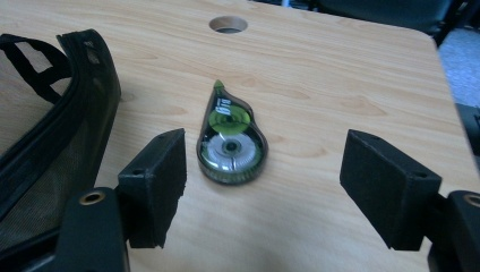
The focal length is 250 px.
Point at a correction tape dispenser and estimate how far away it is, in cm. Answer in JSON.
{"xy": [232, 145], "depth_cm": 16.8}
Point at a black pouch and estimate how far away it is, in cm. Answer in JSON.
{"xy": [57, 121], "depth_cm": 9.9}
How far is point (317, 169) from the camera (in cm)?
17.5
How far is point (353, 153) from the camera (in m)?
0.09
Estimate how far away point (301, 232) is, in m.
0.14
